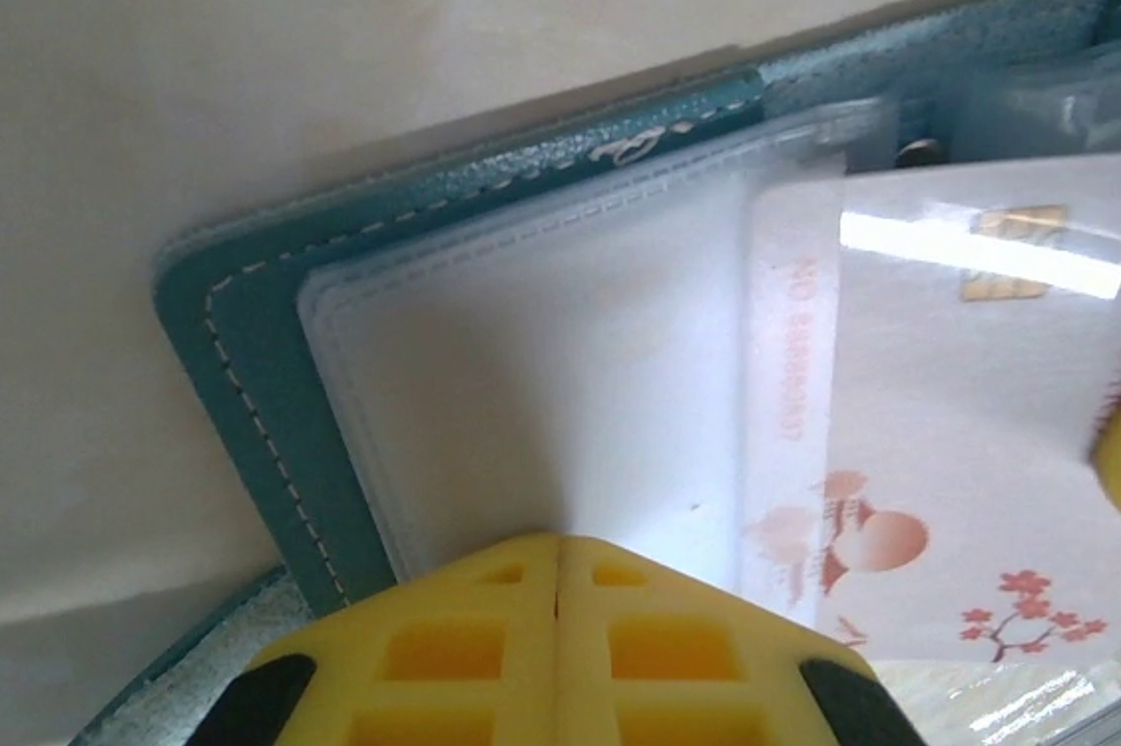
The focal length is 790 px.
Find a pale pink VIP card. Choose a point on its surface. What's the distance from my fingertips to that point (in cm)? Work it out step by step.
Where the fingertips would meet: at (557, 574), depth ≈ 9.4 cm
Pale pink VIP card: at (942, 361), depth ≈ 9.0 cm
Ahead = object depth - fingertip depth = 9.0 - 9.4 = -0.4 cm
Right of the fingertips ≈ 4.5 cm
Down from the fingertips ≈ -2.6 cm
Total distance = √(ahead² + right² + down²) = √((-0.4)² + 4.5² + (-2.6)²) = 5.2 cm
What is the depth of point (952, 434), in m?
0.096
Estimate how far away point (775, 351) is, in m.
0.089
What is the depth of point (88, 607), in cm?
7.9
